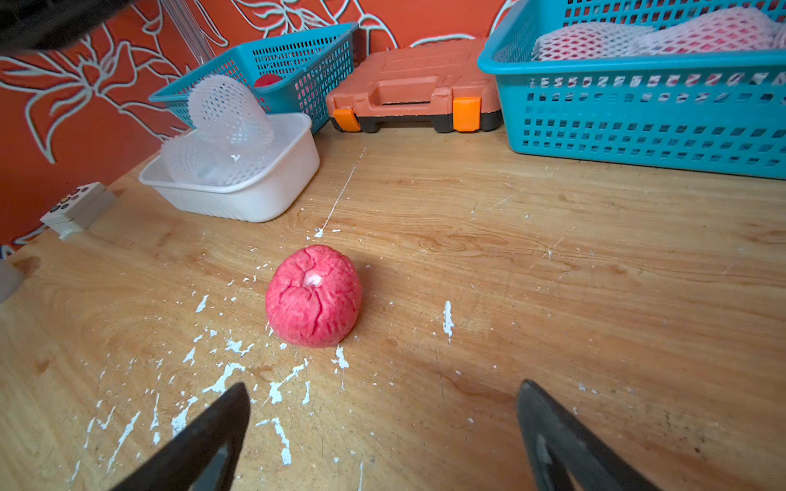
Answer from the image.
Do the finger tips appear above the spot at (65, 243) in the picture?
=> no
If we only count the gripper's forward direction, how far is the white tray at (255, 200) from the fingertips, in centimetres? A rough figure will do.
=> 25 centimetres
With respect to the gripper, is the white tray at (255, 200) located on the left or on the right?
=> left
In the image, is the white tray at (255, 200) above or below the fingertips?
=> above
